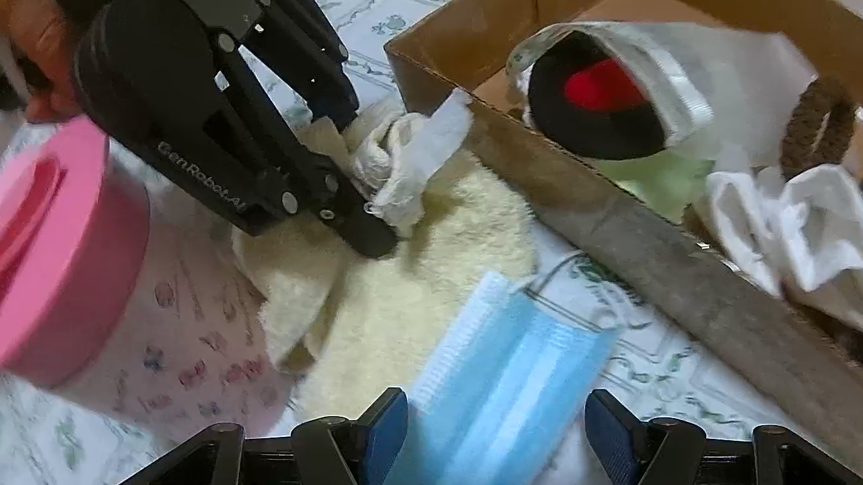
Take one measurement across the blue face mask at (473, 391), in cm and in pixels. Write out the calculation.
Actual span ≈ 6.0 cm
Endpoints: (427, 360), (557, 449)
Span in the image = √((557 - 427)² + (449 - 360)²) = 158 px
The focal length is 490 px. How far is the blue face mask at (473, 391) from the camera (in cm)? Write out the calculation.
Depth = focal length · actual span / span in the image = 490 · 6.0 / 158 = 18.6 cm
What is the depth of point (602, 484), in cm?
17.3
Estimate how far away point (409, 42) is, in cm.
20.8
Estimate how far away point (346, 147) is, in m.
0.18
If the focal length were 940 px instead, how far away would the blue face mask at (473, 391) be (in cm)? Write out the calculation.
Depth = focal length · actual span / span in the image = 940 · 6.0 / 158 = 35.7 cm
